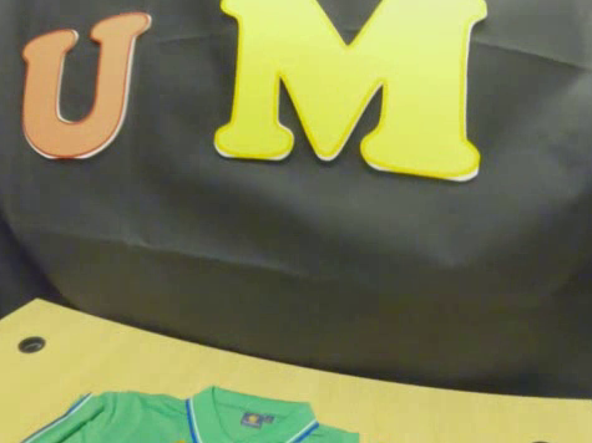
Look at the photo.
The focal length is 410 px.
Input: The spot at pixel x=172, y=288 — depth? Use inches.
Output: ~22.9 in.
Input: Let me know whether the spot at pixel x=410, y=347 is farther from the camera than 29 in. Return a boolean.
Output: False
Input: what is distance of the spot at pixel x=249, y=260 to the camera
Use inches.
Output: ~21.1 in.
